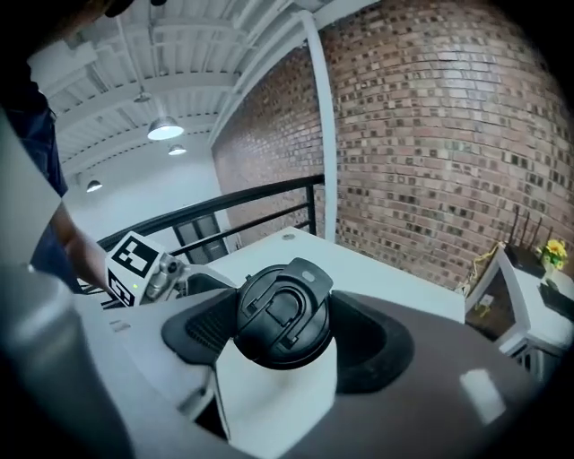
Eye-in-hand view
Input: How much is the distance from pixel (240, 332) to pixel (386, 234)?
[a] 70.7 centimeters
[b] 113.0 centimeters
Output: [b]
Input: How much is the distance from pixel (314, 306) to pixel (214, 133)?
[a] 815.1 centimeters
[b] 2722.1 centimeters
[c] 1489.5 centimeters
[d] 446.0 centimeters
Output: [d]
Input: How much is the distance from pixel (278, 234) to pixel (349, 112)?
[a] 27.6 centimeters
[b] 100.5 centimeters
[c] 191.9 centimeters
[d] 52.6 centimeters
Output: [b]
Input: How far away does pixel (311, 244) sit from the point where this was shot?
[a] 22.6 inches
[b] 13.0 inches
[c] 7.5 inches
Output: [a]
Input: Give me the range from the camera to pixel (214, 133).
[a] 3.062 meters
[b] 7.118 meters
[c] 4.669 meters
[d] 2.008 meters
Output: [a]
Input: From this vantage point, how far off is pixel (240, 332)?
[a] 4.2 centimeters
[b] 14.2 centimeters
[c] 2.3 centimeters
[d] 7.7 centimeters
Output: [d]
